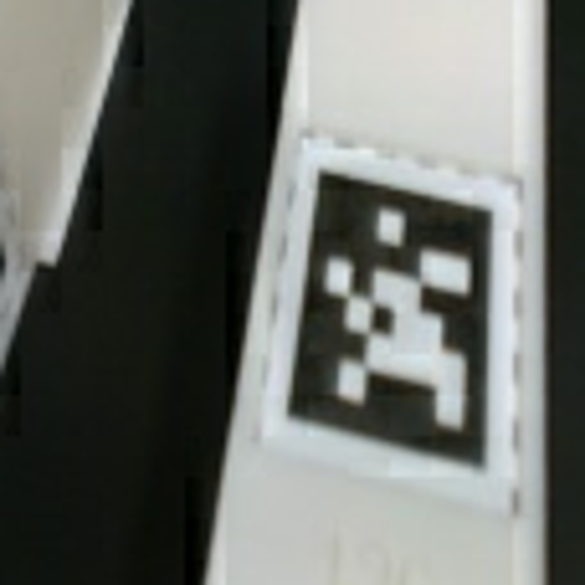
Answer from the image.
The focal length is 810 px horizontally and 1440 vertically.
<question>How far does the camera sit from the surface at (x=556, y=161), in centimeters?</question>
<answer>13.4 cm</answer>
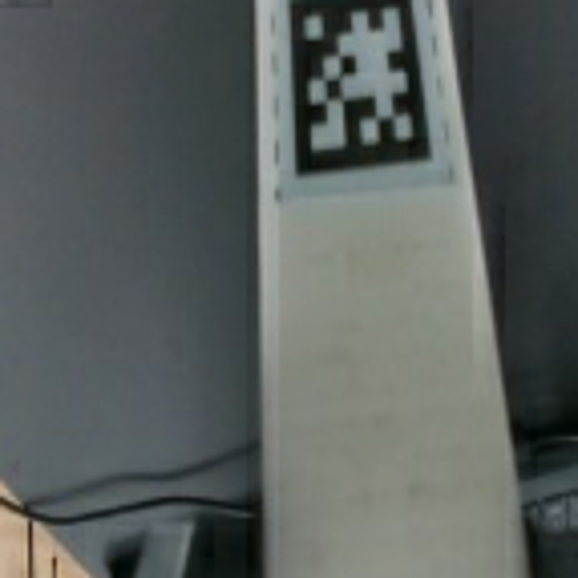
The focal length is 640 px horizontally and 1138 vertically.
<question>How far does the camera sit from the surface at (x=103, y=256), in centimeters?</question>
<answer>34.2 cm</answer>
